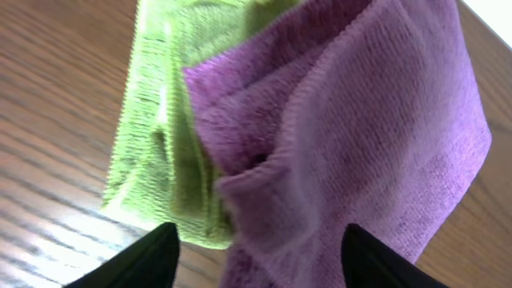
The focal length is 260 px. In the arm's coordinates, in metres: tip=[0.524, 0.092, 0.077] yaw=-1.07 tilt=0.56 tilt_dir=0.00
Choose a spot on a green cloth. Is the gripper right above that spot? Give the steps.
Green cloth: at (164, 174)
Where the gripper would land: (219, 197)
Gap right in the picture ≈ -0.034 m
Gap up in the picture ≈ 0.019 m
Picture right, in the arm's axes = (cos(yaw), sin(yaw)) = (cos(-1.07), sin(-1.07)) = (0.480, -0.877)
Picture up, in the arm's axes = (-sin(yaw), cos(yaw)) = (0.877, 0.480)
Move = gap right × picture right + gap up × picture up = -0.034 × (0.480, -0.877) + 0.019 × (0.877, 0.480) = (0.000, 0.039) m
Target = tip + move = (0.524, 0.092) + (0.000, 0.039) = (0.524, 0.131) m
Distance to move = √(0.000² + 0.039²) = 0.039 m
Lined up (within 0.02 m)? 0.039 ≥ 0.02, so no
